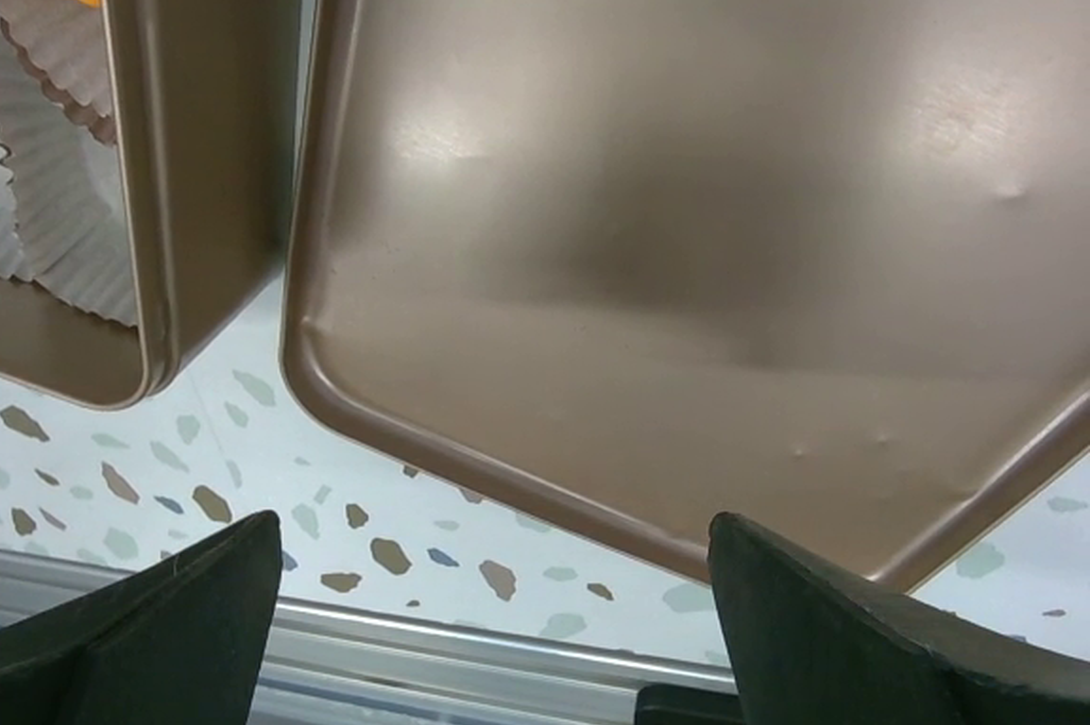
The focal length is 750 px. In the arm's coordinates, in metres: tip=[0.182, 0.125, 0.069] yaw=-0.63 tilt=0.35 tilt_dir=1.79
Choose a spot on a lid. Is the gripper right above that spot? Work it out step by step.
Lid: at (660, 255)
Spot straight below the gripper: (559, 367)
Error right in the picture: about 0.023 m
Error up in the picture: about 0.035 m
Picture right, in the arm's axes = (cos(yaw), sin(yaw)) = (cos(-0.63), sin(-0.63)) = (0.808, -0.589)
Picture up, in the arm's axes = (-sin(yaw), cos(yaw)) = (0.589, 0.808)
Move = error right * picture right + error up * picture up = 0.023 * (0.808, -0.589) + 0.035 * (0.589, 0.808) = (0.039, 0.015) m
New position = tip + move = (0.182, 0.125) + (0.039, 0.015) = (0.221, 0.140) m
Distance to move = sqrt(0.039^2 + 0.015^2) = 0.042 m
Lined up (within 0.02 m)? 0.042 >= 0.02, so no
